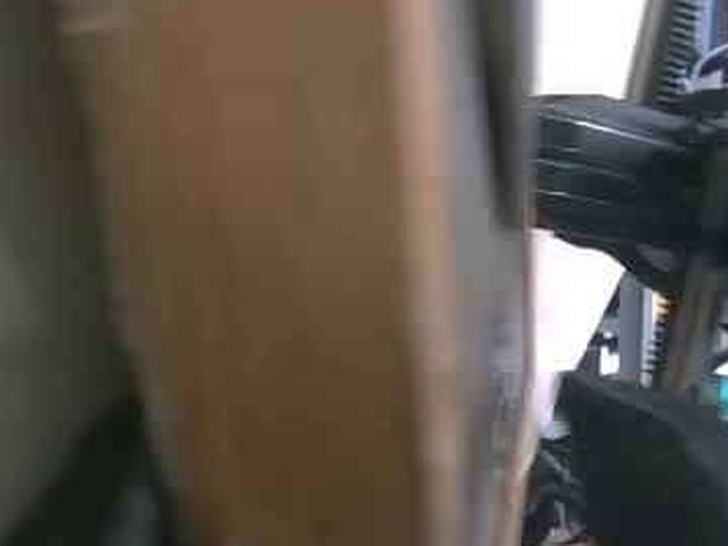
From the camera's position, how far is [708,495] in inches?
2.74

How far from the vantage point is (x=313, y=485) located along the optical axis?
0.202ft

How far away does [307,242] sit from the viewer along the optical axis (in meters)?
0.058

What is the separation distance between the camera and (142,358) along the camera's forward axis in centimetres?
6.6

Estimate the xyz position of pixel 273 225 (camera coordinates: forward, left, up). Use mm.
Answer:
(58, 7, 3)

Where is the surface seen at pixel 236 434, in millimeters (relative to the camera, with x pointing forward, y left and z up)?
(63, 10, -13)

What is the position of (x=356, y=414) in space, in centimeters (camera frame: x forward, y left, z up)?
(5.9, 0.1, -1.0)

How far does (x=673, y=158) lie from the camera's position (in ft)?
0.731

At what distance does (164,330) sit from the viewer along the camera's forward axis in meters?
0.063

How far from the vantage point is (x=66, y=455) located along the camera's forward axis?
75 millimetres

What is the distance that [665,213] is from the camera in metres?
0.225

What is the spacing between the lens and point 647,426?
3.19 inches
